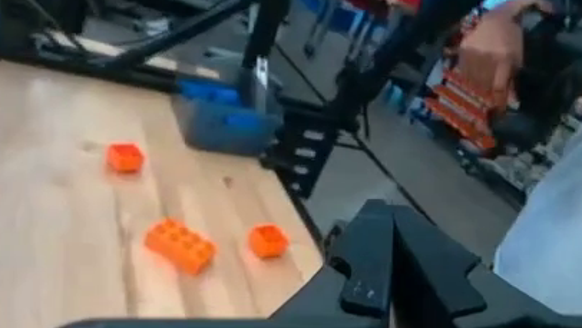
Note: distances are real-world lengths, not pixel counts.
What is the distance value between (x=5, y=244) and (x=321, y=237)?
347 mm

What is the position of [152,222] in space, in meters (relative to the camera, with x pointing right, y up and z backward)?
(-0.150, -0.064, -0.537)

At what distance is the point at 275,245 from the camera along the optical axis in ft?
1.802

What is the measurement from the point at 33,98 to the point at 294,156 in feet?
1.602

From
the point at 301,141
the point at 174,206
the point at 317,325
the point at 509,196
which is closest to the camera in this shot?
the point at 317,325

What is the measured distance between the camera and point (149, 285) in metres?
0.458

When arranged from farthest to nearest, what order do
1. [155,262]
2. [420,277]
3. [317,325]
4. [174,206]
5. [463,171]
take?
1. [463,171]
2. [174,206]
3. [155,262]
4. [420,277]
5. [317,325]

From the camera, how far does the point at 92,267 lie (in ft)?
1.488

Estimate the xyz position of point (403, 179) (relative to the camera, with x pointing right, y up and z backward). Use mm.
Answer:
(742, -104, -2988)

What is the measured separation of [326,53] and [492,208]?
2059 mm

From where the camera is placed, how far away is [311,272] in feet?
1.834

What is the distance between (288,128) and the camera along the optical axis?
0.955 meters

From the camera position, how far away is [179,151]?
0.692 m

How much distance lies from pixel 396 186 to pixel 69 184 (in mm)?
2490

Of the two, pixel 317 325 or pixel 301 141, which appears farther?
pixel 301 141

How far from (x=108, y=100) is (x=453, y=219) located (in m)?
2.389

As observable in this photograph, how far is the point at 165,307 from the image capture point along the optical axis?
0.442 metres

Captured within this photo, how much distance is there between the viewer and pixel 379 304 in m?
0.061

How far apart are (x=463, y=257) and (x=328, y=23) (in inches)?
169.06

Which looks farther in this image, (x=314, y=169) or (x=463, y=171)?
(x=463, y=171)

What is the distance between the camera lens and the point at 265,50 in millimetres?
870

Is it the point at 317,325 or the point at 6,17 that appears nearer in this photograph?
the point at 317,325

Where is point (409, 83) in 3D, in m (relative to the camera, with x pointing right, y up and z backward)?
(1.069, 0.723, -4.070)
